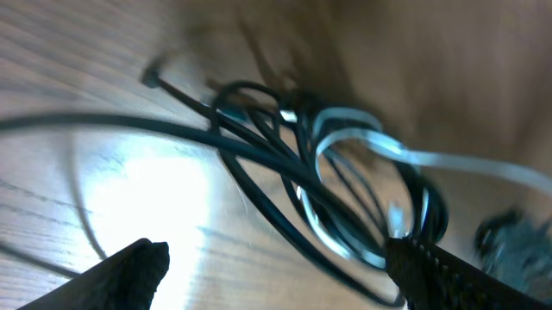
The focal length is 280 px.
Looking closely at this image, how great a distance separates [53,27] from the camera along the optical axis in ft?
0.517

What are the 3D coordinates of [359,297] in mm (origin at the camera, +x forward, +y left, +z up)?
(271, -78, -139)

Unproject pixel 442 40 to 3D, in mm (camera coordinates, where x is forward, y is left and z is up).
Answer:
(213, -126, 89)

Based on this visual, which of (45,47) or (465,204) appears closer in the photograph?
(45,47)

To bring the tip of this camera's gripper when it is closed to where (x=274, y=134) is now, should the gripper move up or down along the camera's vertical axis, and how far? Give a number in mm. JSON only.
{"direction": "up", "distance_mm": 49}

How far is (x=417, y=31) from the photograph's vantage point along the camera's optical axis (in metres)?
0.206

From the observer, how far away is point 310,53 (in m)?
0.194

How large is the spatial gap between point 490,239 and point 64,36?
0.244m

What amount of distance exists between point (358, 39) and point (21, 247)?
0.899 feet

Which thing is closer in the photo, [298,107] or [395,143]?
[298,107]

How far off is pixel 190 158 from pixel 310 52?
0.365 feet

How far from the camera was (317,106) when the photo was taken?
20.6cm

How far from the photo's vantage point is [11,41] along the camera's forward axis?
6.12 inches

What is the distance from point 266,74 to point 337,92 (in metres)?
0.055

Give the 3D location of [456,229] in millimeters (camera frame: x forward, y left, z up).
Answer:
(275, -176, -74)

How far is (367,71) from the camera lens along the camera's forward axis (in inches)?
8.15

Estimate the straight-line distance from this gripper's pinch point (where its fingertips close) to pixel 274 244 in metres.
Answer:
0.143

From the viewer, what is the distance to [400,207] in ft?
0.823

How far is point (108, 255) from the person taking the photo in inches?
8.01

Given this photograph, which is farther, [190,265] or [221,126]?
[190,265]

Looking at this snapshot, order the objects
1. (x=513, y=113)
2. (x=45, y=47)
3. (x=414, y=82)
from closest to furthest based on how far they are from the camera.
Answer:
(x=45, y=47) < (x=414, y=82) < (x=513, y=113)

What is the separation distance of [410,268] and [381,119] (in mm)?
157

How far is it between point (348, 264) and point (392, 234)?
0.049m

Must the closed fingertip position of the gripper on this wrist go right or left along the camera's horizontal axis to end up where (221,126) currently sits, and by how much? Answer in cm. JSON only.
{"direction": "left", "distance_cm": 3.9}

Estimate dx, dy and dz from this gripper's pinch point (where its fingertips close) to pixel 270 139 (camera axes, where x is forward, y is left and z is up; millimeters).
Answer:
(110, 5, 46)

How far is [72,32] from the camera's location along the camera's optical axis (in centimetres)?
16.0

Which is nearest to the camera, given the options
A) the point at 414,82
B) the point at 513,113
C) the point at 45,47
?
the point at 45,47
